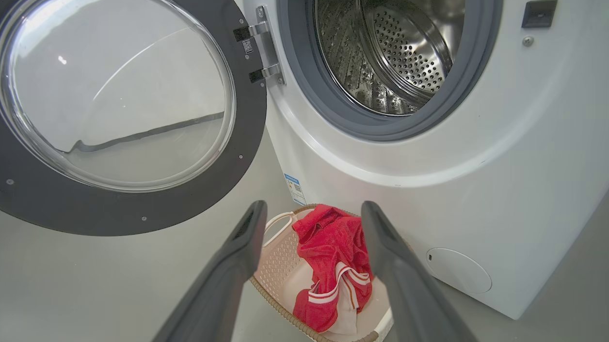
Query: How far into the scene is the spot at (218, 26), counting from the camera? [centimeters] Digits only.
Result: 38.1
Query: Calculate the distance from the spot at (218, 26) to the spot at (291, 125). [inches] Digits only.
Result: 8.5
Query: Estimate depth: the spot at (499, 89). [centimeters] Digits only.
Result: 23.0
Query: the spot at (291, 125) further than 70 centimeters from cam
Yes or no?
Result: no
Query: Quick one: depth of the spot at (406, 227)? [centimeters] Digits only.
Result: 41.3
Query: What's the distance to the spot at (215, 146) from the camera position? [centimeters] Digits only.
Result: 44.3
